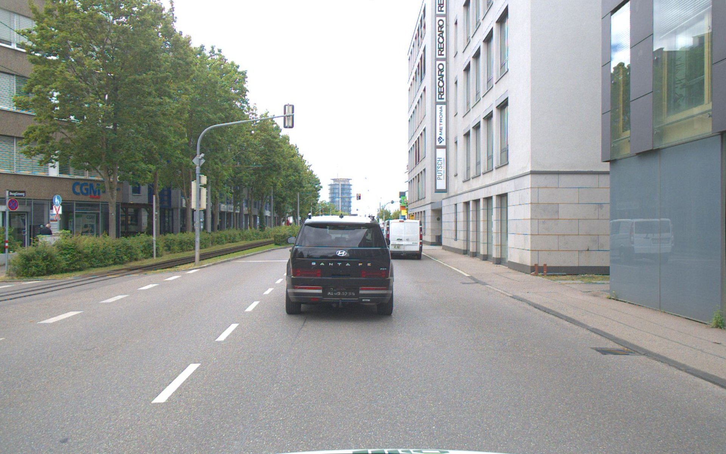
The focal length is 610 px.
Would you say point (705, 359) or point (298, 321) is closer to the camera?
point (705, 359)

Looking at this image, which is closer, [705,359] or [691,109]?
[705,359]

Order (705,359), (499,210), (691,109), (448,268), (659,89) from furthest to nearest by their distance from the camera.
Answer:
(499,210)
(448,268)
(659,89)
(691,109)
(705,359)

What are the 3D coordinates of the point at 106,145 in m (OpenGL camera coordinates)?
(-12.04, 3.42, -28.04)

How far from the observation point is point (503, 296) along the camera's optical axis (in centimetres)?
1495

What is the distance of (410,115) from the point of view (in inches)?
2718

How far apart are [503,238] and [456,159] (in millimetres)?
11938

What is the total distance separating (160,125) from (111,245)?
9.04 meters

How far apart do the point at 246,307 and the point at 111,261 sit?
16623mm

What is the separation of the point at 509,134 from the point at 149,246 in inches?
752

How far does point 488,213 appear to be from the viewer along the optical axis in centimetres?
2835

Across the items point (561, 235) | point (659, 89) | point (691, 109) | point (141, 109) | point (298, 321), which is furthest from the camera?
point (141, 109)

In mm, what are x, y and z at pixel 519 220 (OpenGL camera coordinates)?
(5455, 97, -22126)

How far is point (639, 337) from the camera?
897cm

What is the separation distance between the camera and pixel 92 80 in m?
26.0

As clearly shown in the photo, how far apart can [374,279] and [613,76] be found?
801 centimetres

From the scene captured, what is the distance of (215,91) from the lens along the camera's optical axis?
1626 inches

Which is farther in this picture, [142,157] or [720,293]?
[142,157]

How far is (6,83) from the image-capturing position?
33.9 meters

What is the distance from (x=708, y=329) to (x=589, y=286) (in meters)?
6.60

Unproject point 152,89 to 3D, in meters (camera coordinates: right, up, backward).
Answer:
(-10.80, 6.39, -30.46)

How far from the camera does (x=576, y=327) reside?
10.1 meters

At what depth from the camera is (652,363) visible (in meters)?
7.32
